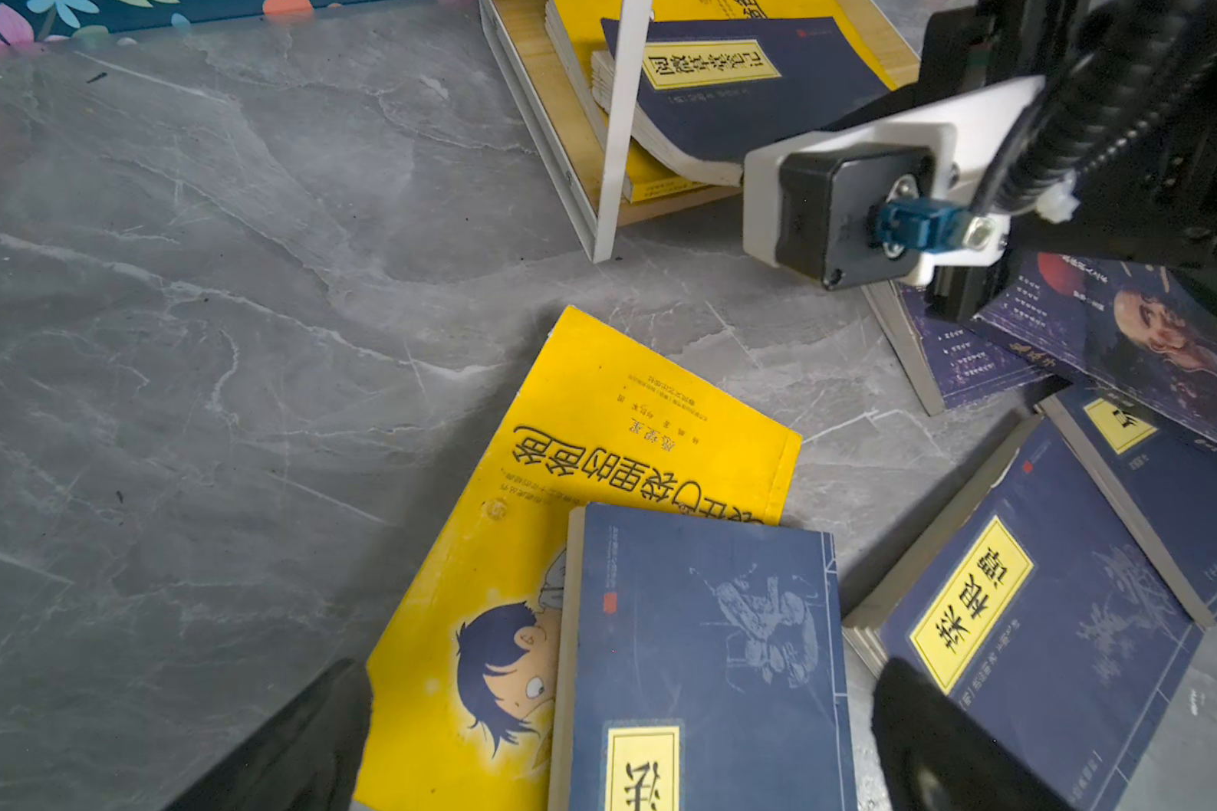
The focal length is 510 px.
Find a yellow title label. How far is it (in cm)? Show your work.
Position in the image: (994, 570)
Edges: (944, 585), (996, 621)
Size in pixels = sqrt((996 - 944)^2 + (621 - 585)^2) = 63 px
Actual size ≈ 3.2 cm
Depth = focal length * actual size / size in pixels = 510 * 3.2 / 63 = 25.9 cm
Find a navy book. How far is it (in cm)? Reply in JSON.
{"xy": [702, 749], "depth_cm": 20.1}
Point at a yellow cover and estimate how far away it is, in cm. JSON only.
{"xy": [616, 430], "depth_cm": 25.5}
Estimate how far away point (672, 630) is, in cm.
21.0
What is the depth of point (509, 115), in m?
0.350
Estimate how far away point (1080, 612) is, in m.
0.267
